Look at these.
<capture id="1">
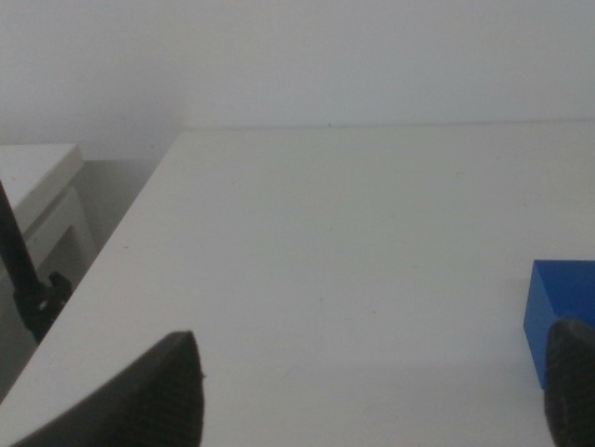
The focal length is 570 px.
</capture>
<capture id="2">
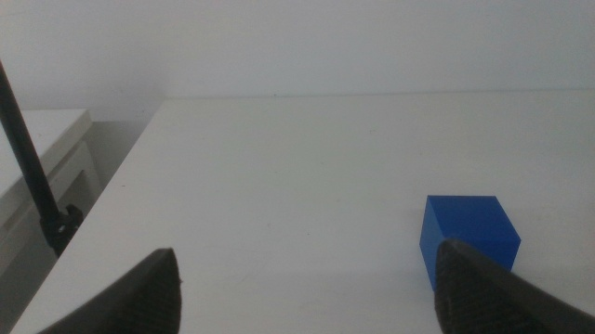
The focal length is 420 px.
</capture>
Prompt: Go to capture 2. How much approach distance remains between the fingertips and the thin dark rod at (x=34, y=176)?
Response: about 29.6 cm

